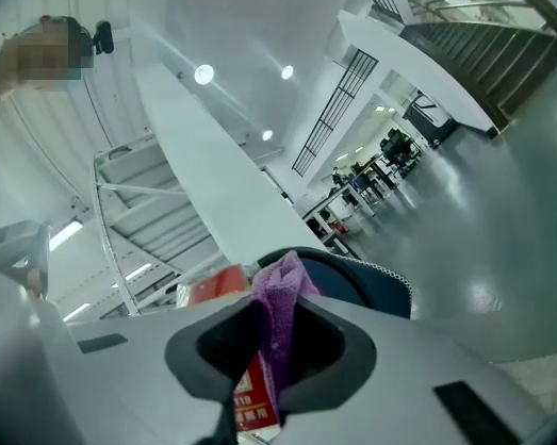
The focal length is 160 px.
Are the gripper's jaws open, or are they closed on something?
The jaws are closed on a piece of pinkish-purple fabric.
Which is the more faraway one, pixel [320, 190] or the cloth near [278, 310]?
Pixel [320, 190].
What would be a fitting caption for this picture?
Gripper holding a purple cloth in a bright, tilted room
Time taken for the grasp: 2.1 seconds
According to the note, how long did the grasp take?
2.1 seconds
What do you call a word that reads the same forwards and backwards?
A palindrome
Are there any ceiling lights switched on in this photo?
Yes, several ceiling lights are on.
